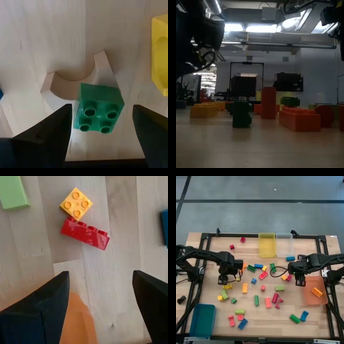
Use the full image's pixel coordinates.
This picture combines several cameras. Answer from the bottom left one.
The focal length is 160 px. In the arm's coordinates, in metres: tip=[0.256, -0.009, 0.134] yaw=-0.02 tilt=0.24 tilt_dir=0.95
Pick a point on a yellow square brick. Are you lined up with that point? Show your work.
Yellow square brick: at (77, 202)
Where the gripper would land: (80, 251)
Offset right in the picture ≈ -0.007 m
Offset up in the picture ≈ 0.068 m
Picture right, in the arm's axes = (cos(yaw), sin(yaw)) = (cos(-0.02), sin(-0.02)) = (1.000, -0.020)
Picture up, in the arm's axes = (-sin(yaw), cos(yaw)) = (0.020, 1.000)
Move = offset right × picture right + offset up × picture up = -0.007 × (1.000, -0.020) + 0.068 × (0.020, 1.000) = (-0.006, 0.068) m
Goal = tip + move = (0.256, -0.009) + (-0.006, 0.068) = (0.250, 0.059) m
Length of the move = √((-0.006)² + 0.068²) = 0.068 m
Lined up (within 0.02 m)? 0.068 ≥ 0.02, so no
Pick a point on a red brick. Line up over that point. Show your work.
Red brick: at (85, 234)
Where the gripper would land: (80, 251)
Offset right in the picture ≈ 0.003 m
Offset up in the picture ≈ 0.027 m
Picture right, in the arm's axes = (cos(yaw), sin(yaw)) = (cos(-0.02), sin(-0.02)) = (1.000, -0.020)
Picture up, in the arm's axes = (-sin(yaw), cos(yaw)) = (0.020, 1.000)
Move = offset right × picture right + offset up × picture up = 0.003 × (1.000, -0.020) + 0.027 × (0.020, 1.000) = (0.004, 0.027) m
Goal = tip + move = (0.256, -0.009) + (0.004, 0.027) = (0.260, 0.018) m
Length of the move = √(0.004² + 0.027²) = 0.027 m
Already lined up (within 0.02 m)? 0.027 ≥ 0.02, so no
